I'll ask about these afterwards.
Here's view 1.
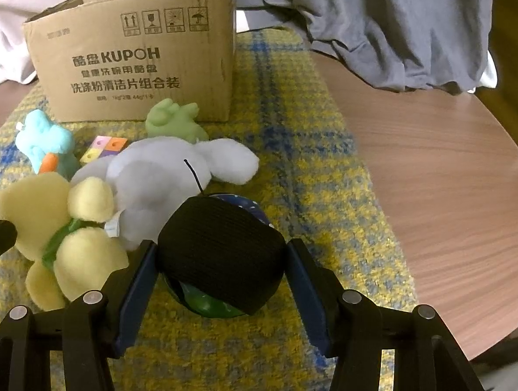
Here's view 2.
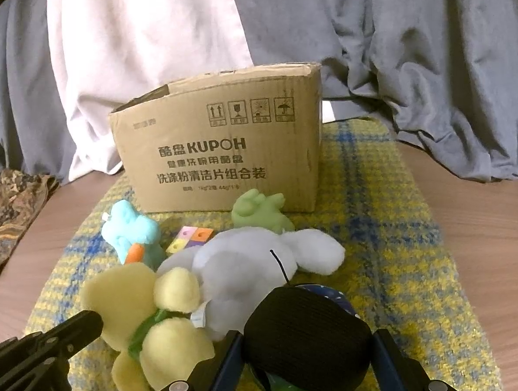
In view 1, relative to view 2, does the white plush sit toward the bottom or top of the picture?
Top

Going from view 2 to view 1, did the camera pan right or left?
Right

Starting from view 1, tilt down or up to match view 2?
Up

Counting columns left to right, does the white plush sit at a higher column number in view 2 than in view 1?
Yes

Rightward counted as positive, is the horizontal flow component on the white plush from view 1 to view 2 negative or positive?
Positive

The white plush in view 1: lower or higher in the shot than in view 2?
Higher

